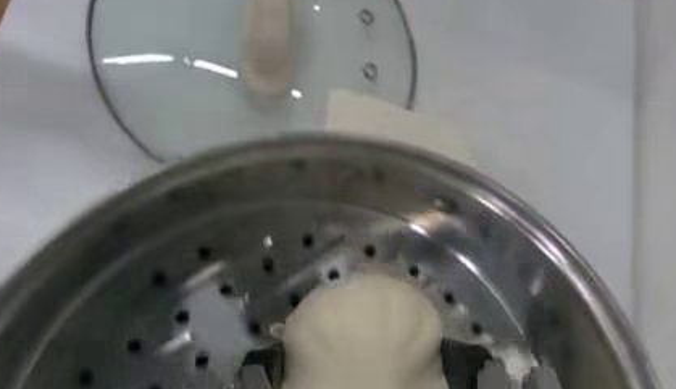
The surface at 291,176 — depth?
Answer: 27.5 centimeters
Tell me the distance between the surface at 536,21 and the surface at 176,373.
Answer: 49.9 centimeters
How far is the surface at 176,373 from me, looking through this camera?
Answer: 25.0 centimeters
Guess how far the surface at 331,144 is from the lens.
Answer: 25.7 centimeters
